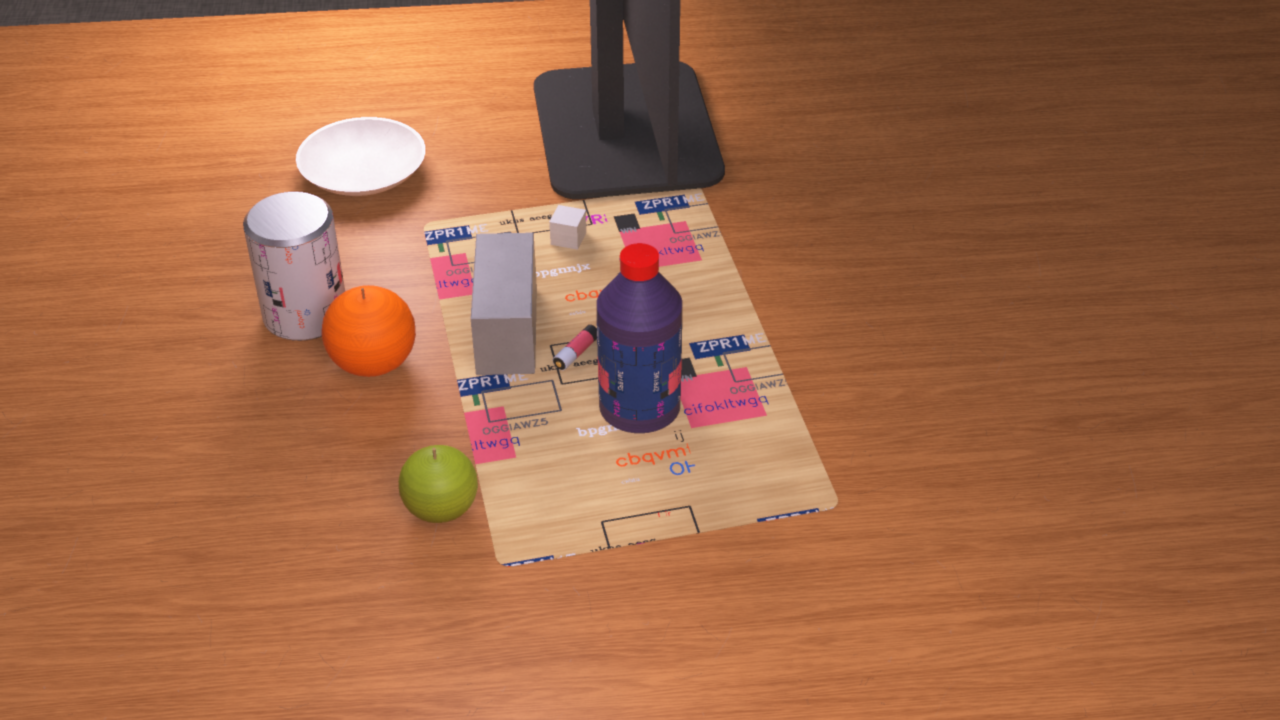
How far back from the lens is the monitor @ (617, 131)?
A: 1.60 metres
B: 3.31 metres
A
Which of the two, the point at (651, 147) or the block @ (504, 304), is further from the camera?
A: the block @ (504, 304)
B: the point at (651, 147)
B
Compute the norm of the vector from the battery @ (575, 347) to the point at (652, 339).
A: 0.07 metres
B: 0.14 metres
B
is the point at (584, 141) nearer to camera compared to the point at (652, 339)
A: No
B: Yes
A
Now find how far the cube @ (568, 227) is from the monitor @ (617, 131).
A: 0.17 metres
B: 0.08 metres
A
What's the distance to the cube @ (568, 227) from the camera position?
A: 0.34 metres
B: 0.90 metres
C: 1.47 metres
D: 0.55 metres
C
